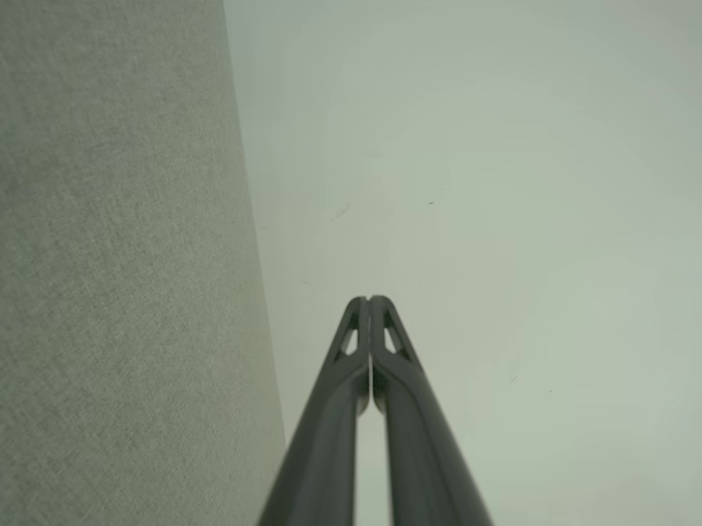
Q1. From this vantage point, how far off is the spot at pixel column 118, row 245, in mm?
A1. about 153 millimetres

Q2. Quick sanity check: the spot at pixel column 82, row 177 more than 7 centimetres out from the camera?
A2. yes

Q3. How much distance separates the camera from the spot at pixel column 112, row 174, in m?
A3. about 0.15 metres

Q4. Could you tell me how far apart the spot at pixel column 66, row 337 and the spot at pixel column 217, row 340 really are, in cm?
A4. about 13 centimetres

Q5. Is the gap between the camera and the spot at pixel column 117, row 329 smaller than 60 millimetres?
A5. no

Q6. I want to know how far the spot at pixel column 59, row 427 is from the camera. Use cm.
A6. about 13 centimetres

